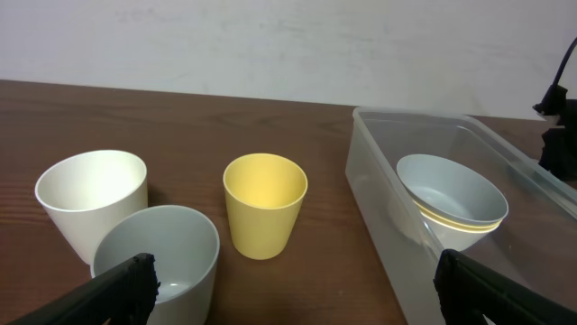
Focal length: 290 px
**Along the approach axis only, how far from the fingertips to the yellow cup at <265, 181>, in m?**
The yellow cup at <265, 181> is 0.19m ahead.

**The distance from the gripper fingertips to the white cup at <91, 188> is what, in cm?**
Something like 25cm.

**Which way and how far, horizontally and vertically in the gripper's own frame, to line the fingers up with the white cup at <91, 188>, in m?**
The gripper should go 0.18m left and 0.07m down.

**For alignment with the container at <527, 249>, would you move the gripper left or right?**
Right!

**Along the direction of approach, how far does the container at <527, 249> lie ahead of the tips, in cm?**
I'd say 17cm.

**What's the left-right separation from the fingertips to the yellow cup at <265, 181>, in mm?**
For the yellow cup at <265, 181>: 26mm left.

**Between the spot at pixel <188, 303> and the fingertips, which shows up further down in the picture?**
In the picture, the spot at pixel <188, 303> appears further down.

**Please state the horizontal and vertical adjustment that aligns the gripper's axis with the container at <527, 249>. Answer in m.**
Move 0.26m right and 0.15m down.

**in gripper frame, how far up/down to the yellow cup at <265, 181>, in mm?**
You'd move 77mm down.

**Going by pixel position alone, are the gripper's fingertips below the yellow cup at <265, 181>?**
Yes.

